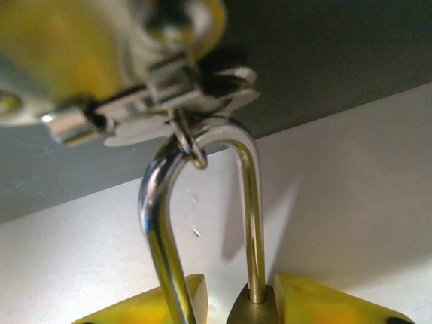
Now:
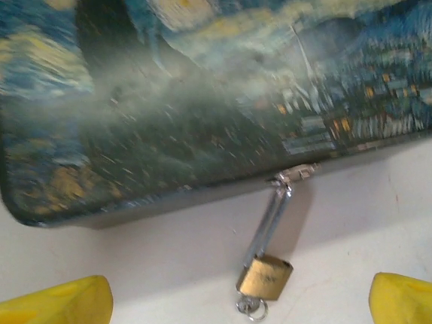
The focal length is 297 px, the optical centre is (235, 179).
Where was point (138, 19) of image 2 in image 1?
out of view
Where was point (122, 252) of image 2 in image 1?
[18, 266]
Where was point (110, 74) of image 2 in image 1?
out of view
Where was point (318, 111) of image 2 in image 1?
out of view
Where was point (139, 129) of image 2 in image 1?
out of view
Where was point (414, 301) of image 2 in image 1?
on the gripper
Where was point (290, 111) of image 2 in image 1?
out of view
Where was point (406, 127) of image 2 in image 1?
out of view
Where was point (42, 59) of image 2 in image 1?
out of view
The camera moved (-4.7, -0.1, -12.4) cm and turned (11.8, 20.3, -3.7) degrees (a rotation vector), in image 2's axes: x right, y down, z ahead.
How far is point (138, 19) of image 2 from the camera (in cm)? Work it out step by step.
In image 1: out of view, so can't triangulate
Estimated depth ≈ 13.5 cm
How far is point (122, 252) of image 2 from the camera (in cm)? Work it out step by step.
In image 1: (18, 266)
Lens distortion: small
Corrected for the turn = (18, 266) rotated by (-11.8, -20.3, 3.7) degrees = (-274, 376)
Disparity in x = -274 − 122 = -396 px
Pixels from centre = -274 − 235 = -509 px
Depth = (focal length × move right − pixels from centre × move ahead) / disparity = (297 × (-4.7) − (-509) × (-12.4)) / (-396) = (-1395.9 − 6311.6) / (-396) = -7707.5 / (-396) = 19.5 cm
